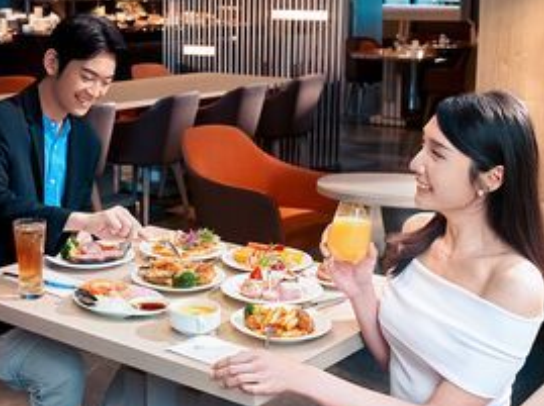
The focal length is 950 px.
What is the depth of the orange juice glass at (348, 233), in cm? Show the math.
Endpoints: (348, 202), (348, 264)
Physical span ≈ 10.8 cm
Span in the image = 264 − 202 = 62 px
Depth = focal length × physical span / span in the image = 950 × 10.8 / 62 = 165.5 cm
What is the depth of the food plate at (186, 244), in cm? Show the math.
Endpoints: (138, 245), (223, 245)
Physical span ≈ 20.8 cm
Span in the image = 223 − 138 = 85 px
Depth = focal length × physical span / span in the image = 950 × 20.8 / 85 = 232.5 cm
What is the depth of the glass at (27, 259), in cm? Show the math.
Endpoints: (29, 219), (29, 299)
Physical span ≈ 17.1 cm
Span in the image = 299 − 219 = 80 px
Depth = focal length × physical span / span in the image = 950 × 17.1 / 80 = 203.1 cm
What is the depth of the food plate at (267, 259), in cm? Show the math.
Endpoints: (220, 258), (313, 259)
Physical span ≈ 22.7 cm
Span in the image = √((313 − 220)² + (259 − 258)²) = 93 px
Depth = focal length × physical span / span in the image = 950 × 22.7 / 93 = 231.9 cm
